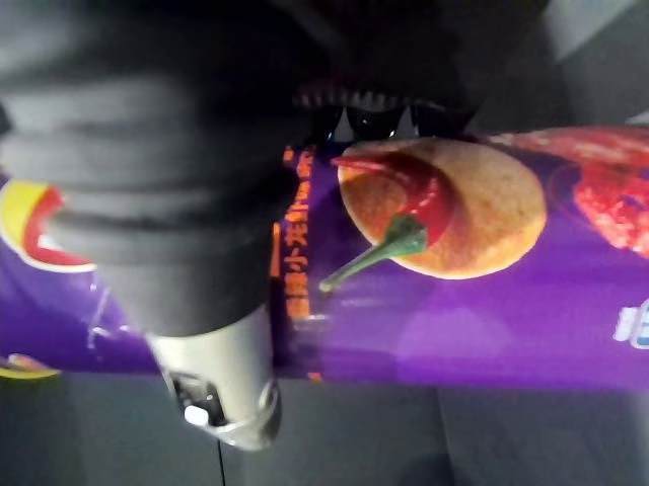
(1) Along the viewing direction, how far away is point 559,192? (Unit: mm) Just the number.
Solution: 75
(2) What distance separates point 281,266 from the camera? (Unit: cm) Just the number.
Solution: 7.6
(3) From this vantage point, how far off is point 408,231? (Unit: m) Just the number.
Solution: 0.075
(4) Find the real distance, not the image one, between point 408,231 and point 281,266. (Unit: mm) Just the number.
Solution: 32
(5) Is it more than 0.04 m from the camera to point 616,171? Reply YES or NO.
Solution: YES.
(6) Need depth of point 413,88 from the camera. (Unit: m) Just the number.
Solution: 0.068
